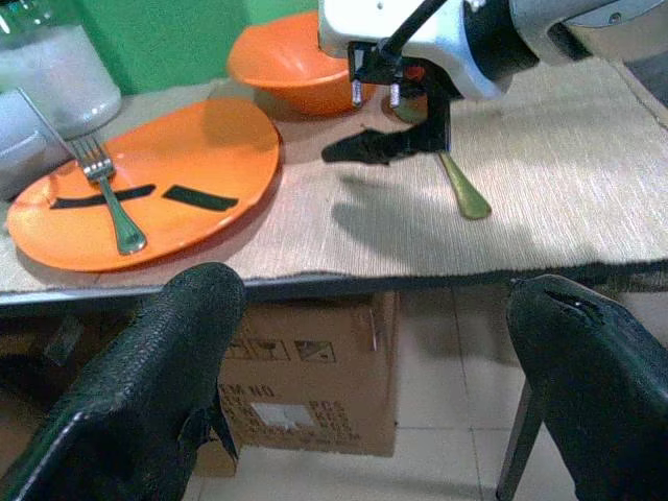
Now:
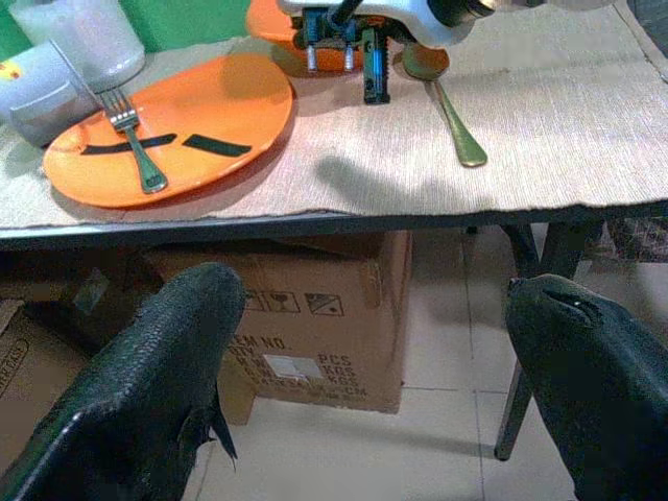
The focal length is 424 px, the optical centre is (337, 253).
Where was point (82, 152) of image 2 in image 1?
[52, 206]
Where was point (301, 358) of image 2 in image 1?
[291, 405]
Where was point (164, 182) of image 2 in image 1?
[143, 241]
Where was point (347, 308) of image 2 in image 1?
[339, 354]
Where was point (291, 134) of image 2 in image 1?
[279, 184]
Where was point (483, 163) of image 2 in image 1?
[487, 214]
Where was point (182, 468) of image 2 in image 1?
on the gripper
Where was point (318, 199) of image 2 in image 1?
[314, 260]
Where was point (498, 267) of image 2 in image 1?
[486, 297]
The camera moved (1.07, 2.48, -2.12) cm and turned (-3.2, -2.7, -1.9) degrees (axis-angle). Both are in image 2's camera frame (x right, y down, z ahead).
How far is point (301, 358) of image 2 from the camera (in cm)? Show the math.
In image 1: (291, 405)
Lens distortion: small
Without the rotation = (291, 405) rotated by (3.2, 2.7, 1.9) degrees = (307, 377)
Shift in y = 377 - 358 = 19 px
Pixels from centre = 377 - 253 = 124 px
Depth = (focal length · move down - pixels from centre · move ahead) / shift = (424 · 2.48 - 124 · (-2.12)) / 19 = (1051.52 - (-262.88)) / 19 = 1314.4 / 19 = 69.2 cm
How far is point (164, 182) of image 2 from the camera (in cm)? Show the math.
In image 1: (143, 241)
Lens distortion: small
Without the rotation = (143, 241) rotated by (3.2, 2.7, 1.9) degrees = (167, 212)
Shift in y = 212 - 182 = 30 px
Pixels from centre = 212 - 253 = -41 px
Depth = (focal length · move down - pixels from centre · move ahead) / shift = (424 · 2.48 - (-41) · (-2.12)) / 30 = (1051.52 - 86.92) / 30 = 964.6 / 30 = 32.2 cm
